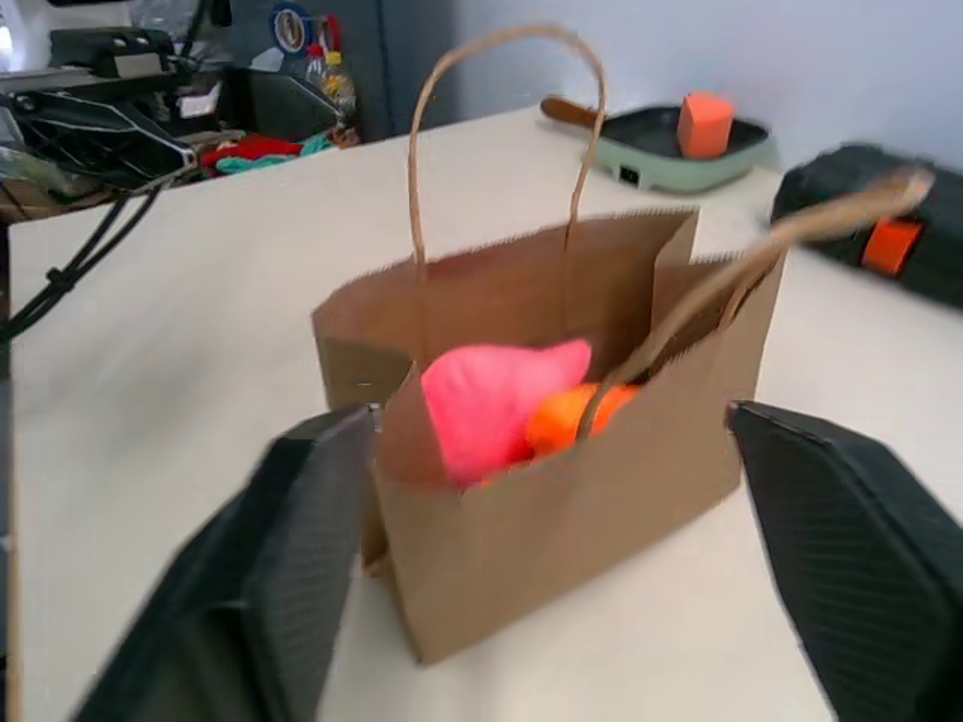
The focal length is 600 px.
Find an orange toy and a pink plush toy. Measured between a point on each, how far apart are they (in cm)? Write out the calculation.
Orange toy: pixel (707, 116), depth ~ 69.2 cm
Pink plush toy: pixel (483, 390), depth ~ 27.3 cm
Offset across the image ~ 39.7 cm
Depth offset = 69.2 - 27.3 = 41.9 cm
Distance = sqrt(offset across the image**2 + depth offset**2) = sqrt(39.7**2 + 41.9**2) = 57.7 cm
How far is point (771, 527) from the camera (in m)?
0.087
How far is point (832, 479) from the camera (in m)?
0.071
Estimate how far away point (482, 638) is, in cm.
27.3
